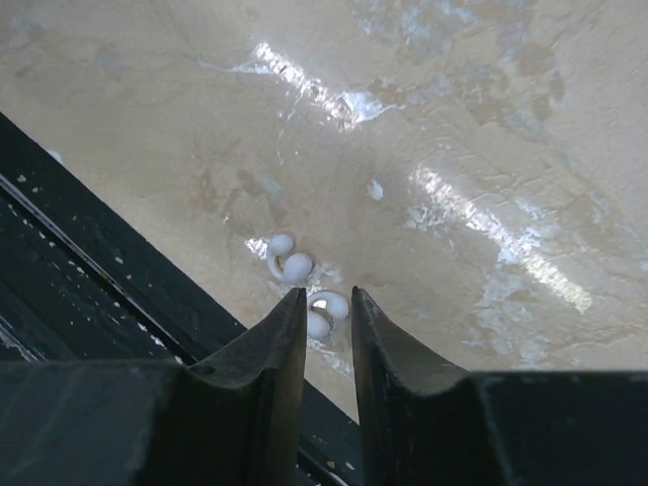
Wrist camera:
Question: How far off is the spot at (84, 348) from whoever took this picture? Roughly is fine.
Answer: 24cm.

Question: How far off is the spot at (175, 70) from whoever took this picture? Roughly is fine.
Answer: 23cm.

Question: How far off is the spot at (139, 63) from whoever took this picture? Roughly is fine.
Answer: 24cm.

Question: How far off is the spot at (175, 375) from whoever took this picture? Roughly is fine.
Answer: 4cm.

